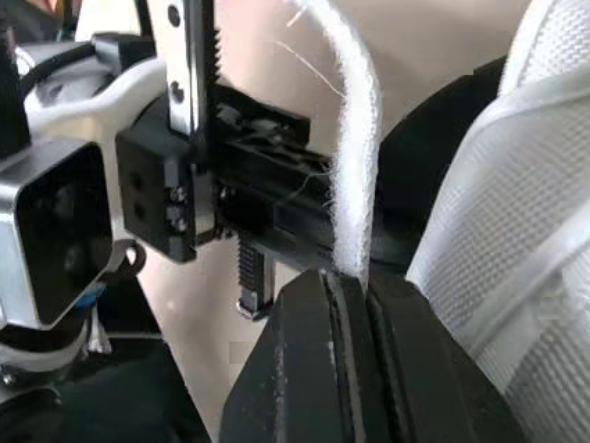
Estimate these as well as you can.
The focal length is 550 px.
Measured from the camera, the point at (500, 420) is 6.2 centimetres away.
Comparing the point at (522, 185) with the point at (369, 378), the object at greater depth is the point at (522, 185).
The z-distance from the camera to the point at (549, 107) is 9.8 centimetres.
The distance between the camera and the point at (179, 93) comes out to 15.3 centimetres.
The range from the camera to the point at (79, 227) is 14.7 centimetres.
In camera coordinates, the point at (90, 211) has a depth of 15.2 centimetres.
